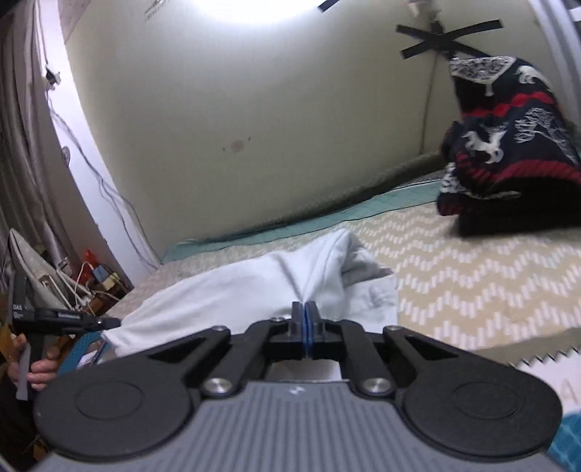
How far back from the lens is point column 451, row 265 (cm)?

20.9 cm

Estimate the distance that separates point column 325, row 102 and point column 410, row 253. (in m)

0.367 m

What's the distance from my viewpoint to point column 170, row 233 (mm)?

815 mm

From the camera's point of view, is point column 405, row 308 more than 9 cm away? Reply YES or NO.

YES

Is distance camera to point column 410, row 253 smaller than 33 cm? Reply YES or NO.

YES

